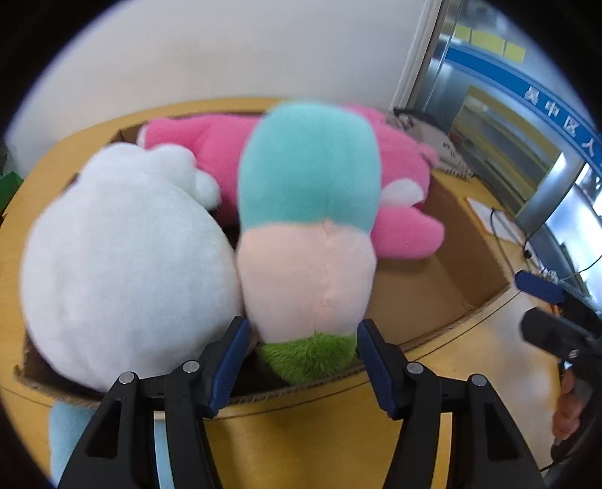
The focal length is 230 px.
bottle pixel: No bottle in this image.
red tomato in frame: No.
white plush position in the image: x=124, y=263
